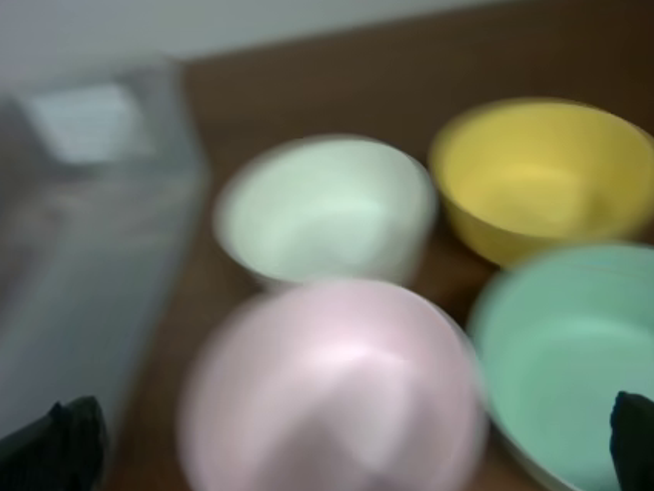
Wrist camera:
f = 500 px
> From the wrist camera, does the container at pixel (x=327, y=207) show up left or right of the gripper?
left
> With respect to the gripper, is the green bowl at pixel (x=614, y=319) located on the left or on the right?
right
> teleop check: sideways distance from claw to the yellow bowl at pixel (x=556, y=174) in meters? No need to be exact. Number only. Use signs: + is right.
+0.14
> Along the gripper's pointing direction, would the green bowl at pixel (x=614, y=319) lie beyond a 0.089 metres advance? (Y/N)
Y.
